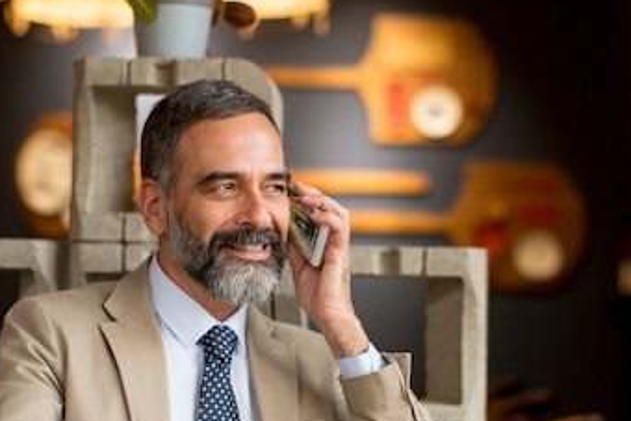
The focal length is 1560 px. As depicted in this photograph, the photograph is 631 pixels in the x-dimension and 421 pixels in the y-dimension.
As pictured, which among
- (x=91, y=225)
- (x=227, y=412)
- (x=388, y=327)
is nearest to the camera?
(x=227, y=412)

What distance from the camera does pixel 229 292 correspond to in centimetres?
255

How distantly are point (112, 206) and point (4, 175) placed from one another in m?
5.22

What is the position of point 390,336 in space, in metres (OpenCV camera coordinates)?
(0.40, 0.68, 8.33)

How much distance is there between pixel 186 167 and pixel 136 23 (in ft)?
2.83

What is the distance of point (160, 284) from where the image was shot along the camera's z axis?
263 cm

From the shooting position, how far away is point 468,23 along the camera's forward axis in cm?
852

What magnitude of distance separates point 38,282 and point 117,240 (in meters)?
0.19

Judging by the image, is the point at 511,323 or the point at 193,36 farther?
the point at 511,323

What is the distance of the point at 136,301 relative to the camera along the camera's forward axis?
8.40 ft

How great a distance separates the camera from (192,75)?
3292mm

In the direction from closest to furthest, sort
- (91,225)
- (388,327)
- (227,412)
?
(227,412), (91,225), (388,327)

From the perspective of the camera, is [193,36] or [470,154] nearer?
[193,36]

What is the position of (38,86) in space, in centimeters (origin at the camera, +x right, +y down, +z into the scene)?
(-151, -68, 856)

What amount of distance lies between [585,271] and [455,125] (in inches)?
41.9

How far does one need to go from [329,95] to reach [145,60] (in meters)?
5.17

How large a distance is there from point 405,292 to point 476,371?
16.8ft

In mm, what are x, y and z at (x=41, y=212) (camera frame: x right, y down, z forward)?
(-1470, 10, 8402)

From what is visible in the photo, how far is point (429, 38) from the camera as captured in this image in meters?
8.49

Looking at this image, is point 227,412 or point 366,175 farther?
point 366,175

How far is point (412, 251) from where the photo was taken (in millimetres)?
3241

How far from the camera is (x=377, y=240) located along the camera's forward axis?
8375mm

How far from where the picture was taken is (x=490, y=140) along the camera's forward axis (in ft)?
27.7
